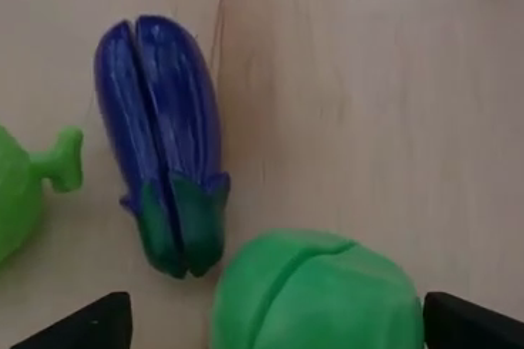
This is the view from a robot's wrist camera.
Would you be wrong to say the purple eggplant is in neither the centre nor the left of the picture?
Yes.

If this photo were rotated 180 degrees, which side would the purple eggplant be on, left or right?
Right.

